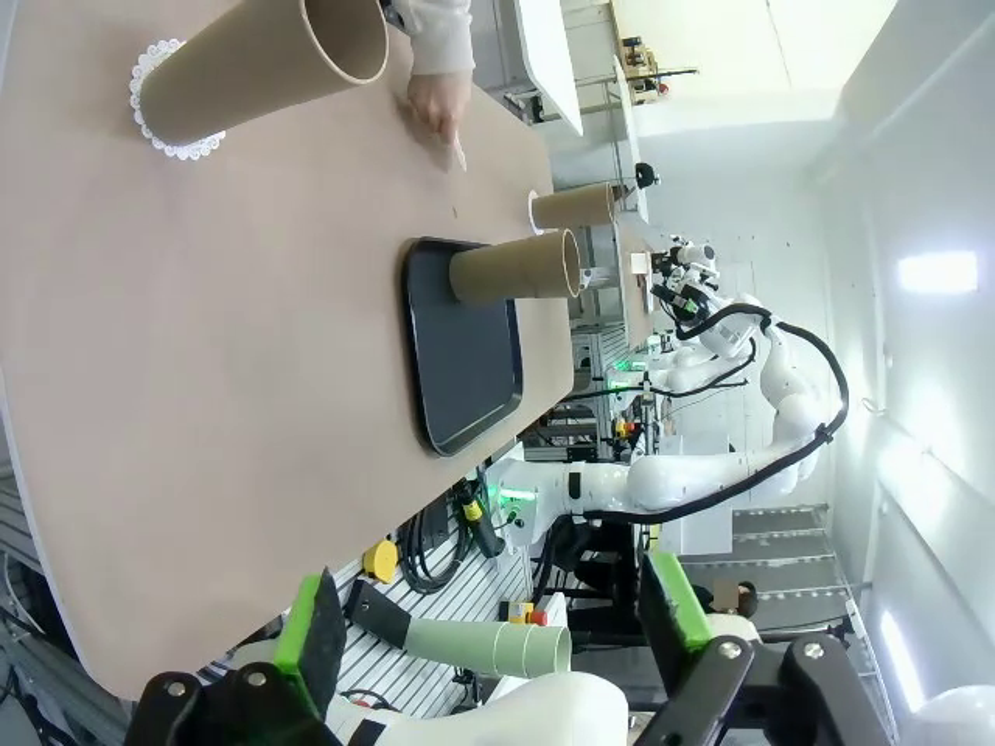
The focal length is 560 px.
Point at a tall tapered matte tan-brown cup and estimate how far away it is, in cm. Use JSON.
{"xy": [540, 264], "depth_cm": 66.6}
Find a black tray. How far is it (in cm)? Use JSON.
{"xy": [464, 348], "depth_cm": 75.6}
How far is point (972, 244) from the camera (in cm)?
225.7
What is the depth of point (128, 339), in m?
0.299
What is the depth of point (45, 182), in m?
0.234
